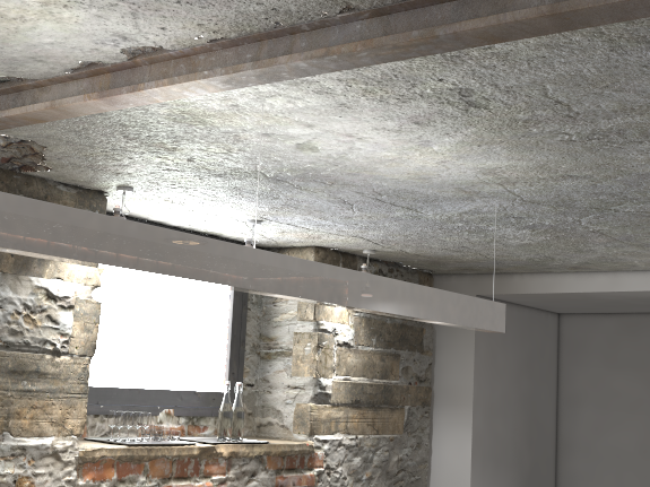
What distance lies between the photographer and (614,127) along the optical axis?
287 centimetres

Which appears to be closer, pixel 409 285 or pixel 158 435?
pixel 409 285

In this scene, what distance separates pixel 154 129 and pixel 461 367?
3.85 meters

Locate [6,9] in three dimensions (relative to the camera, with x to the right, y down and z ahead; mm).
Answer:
(-685, -504, 2108)

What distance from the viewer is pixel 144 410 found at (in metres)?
4.92

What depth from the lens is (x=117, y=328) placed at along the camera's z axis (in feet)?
15.8

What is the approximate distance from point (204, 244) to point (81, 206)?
1.82m

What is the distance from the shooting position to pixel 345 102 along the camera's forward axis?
272 centimetres

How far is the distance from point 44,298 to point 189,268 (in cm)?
172

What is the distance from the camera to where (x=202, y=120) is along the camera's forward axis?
298cm

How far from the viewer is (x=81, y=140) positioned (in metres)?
3.30

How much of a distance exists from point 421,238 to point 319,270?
2.32 meters

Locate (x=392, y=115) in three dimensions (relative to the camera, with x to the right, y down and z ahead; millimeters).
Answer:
(189, -359, 2842)

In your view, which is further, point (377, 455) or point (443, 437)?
point (443, 437)

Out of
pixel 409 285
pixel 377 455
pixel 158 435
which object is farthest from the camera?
pixel 377 455

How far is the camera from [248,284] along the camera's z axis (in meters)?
2.63

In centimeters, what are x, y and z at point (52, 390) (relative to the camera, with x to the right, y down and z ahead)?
(-110, 60, 399)

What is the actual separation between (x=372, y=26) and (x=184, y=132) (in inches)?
47.5

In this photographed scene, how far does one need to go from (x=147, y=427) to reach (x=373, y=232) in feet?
4.78

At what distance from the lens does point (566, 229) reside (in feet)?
15.3

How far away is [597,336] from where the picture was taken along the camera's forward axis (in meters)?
7.46

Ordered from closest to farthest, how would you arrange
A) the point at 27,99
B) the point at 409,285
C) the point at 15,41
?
the point at 15,41 → the point at 27,99 → the point at 409,285

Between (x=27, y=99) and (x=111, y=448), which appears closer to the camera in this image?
(x=27, y=99)
